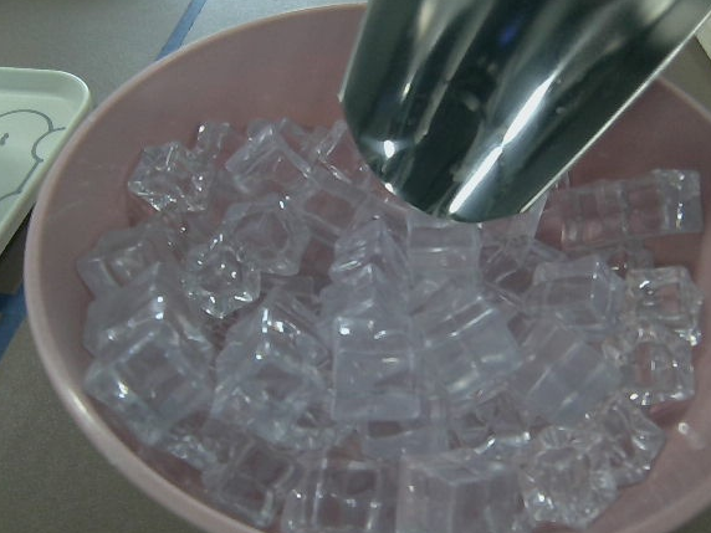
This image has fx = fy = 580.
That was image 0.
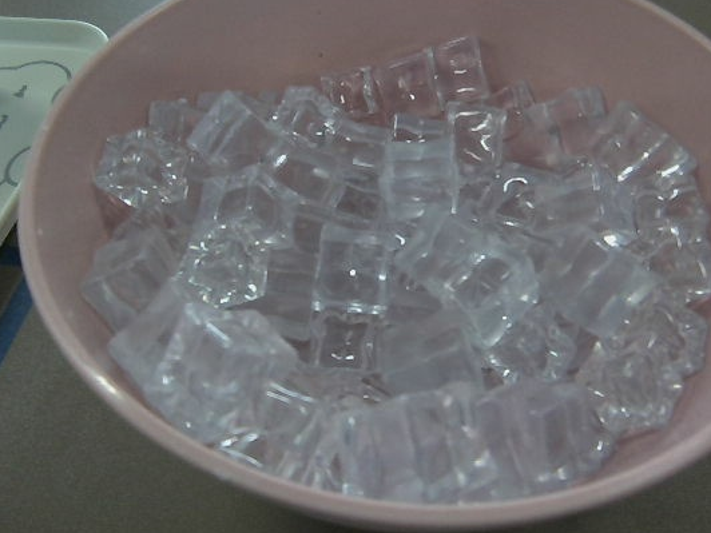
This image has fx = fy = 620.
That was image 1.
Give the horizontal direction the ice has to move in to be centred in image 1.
right
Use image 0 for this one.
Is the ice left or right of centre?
right
